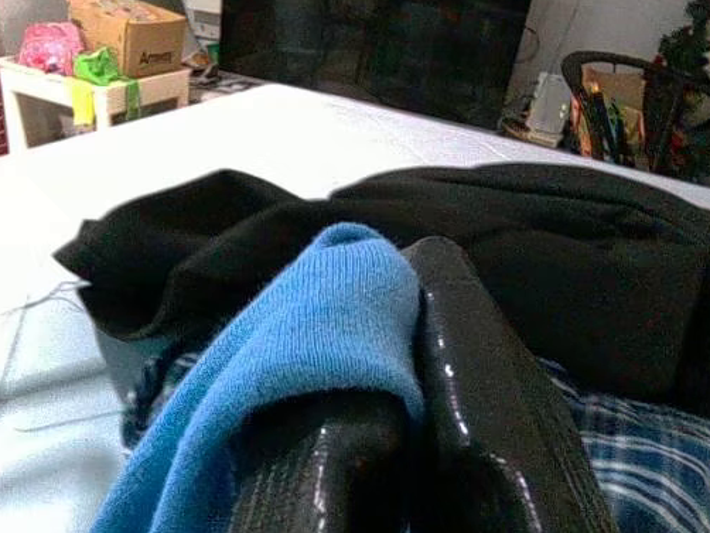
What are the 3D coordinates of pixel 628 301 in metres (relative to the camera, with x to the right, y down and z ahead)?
(0.096, 0.012, 0.205)

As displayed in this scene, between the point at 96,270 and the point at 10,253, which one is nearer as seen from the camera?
the point at 96,270

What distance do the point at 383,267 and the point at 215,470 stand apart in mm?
31

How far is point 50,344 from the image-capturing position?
10.71 inches

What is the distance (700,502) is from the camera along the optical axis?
6.44 inches

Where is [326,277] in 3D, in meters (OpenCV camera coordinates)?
(-0.004, 0.001, 0.072)

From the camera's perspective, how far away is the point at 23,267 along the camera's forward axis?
0.323 meters

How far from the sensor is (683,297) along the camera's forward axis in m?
0.207

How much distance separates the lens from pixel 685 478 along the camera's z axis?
169 mm

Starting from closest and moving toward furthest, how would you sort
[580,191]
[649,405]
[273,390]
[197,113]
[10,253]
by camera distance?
[273,390], [649,405], [580,191], [10,253], [197,113]

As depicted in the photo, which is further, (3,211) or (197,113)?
(197,113)

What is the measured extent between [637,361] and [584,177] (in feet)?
0.359

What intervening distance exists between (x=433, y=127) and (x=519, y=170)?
0.482 metres

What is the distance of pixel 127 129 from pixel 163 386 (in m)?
0.420

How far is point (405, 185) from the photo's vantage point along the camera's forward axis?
0.290 metres

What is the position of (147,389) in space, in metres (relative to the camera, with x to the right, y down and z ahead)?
(-0.075, 0.044, 0.209)

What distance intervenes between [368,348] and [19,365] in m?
0.251

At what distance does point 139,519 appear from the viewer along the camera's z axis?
72 mm

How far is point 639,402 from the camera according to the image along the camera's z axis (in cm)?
19.7

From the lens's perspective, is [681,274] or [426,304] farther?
[681,274]

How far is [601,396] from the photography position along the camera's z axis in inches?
7.68

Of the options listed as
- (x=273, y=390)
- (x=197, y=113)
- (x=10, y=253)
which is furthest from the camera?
(x=197, y=113)
